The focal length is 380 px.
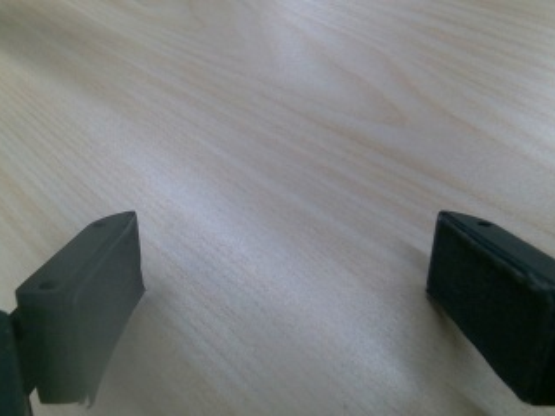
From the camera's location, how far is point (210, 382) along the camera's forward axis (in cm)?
9.4

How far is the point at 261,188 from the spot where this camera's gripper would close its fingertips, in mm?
17

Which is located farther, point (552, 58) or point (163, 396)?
point (552, 58)

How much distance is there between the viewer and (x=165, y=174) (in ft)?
0.410

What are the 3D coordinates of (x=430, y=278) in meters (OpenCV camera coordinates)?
(0.041, 0.019, 0.104)

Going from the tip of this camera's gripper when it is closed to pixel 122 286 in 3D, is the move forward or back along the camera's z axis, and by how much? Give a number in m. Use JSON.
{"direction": "back", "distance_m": 0.034}

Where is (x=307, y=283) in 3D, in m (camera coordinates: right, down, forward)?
(0.008, 0.021, 0.107)

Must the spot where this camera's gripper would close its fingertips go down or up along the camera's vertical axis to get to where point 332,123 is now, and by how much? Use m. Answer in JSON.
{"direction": "up", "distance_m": 0.036}

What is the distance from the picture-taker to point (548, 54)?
6.04 inches

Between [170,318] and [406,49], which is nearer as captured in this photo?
[170,318]

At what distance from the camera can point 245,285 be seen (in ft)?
0.351

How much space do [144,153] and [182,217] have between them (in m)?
0.030

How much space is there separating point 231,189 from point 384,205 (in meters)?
0.048

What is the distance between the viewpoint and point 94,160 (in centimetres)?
12.8

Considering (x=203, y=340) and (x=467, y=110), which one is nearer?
(x=203, y=340)

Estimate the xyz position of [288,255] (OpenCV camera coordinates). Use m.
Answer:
(0.003, 0.014, 0.111)

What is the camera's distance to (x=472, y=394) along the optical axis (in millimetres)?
94

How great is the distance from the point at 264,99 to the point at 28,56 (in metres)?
0.107

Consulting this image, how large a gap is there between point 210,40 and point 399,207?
0.345ft

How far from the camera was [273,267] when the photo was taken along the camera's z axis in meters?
0.109

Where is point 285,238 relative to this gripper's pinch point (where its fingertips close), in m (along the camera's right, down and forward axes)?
(0.001, 0.003, 0.001)

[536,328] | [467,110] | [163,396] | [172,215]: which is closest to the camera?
[536,328]

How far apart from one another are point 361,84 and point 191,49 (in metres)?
0.072

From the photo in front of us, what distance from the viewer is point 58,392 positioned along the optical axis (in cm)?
6.2

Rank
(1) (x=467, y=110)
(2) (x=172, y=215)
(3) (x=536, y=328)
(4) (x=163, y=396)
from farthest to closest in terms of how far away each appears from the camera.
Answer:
1. (1) (x=467, y=110)
2. (2) (x=172, y=215)
3. (4) (x=163, y=396)
4. (3) (x=536, y=328)

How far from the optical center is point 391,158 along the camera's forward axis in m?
0.128

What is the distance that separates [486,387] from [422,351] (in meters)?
0.016
